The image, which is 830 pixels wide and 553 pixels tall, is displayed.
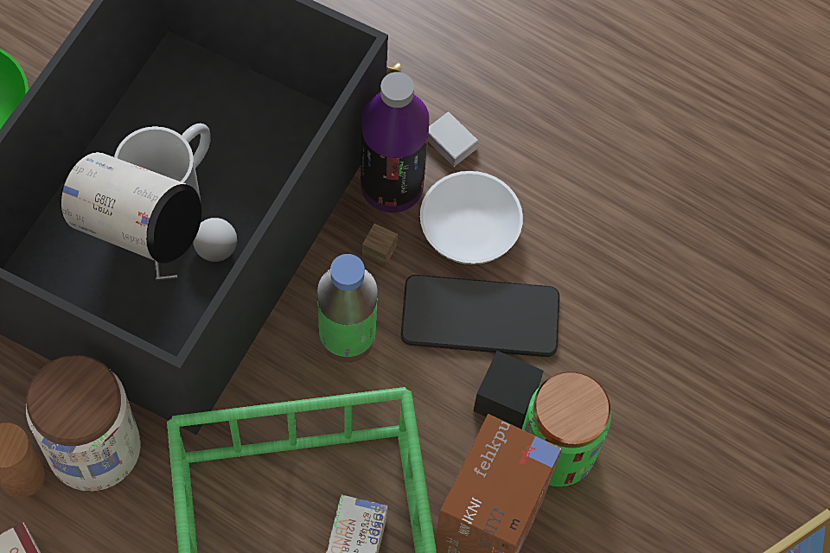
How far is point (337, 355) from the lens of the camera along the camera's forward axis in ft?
5.13

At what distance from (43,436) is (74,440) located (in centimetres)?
3.1

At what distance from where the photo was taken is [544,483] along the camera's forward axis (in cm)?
136.6

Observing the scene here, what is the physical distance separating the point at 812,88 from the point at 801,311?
26.0 cm

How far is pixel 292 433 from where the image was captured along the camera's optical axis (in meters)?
1.50

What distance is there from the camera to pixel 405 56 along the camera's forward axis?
172.5 centimetres

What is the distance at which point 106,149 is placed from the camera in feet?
5.45

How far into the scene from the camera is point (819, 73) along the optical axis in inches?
68.36

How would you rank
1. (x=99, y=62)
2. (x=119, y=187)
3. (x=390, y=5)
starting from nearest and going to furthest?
(x=119, y=187) → (x=99, y=62) → (x=390, y=5)

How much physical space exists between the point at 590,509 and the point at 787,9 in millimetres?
608

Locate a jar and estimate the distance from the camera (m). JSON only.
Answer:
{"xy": [570, 422], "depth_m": 1.432}

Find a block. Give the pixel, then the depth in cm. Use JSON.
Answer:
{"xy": [451, 139], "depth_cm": 166.4}

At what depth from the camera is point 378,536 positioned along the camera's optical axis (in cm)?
146.3

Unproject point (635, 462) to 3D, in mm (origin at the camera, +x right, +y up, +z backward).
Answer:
(207, -176, -1546)

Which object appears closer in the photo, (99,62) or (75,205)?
(75,205)

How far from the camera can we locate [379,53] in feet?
5.03

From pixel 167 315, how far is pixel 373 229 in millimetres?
218

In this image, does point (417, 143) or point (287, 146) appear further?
point (287, 146)

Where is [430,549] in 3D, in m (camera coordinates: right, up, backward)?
(0.014, -0.232, -1.389)
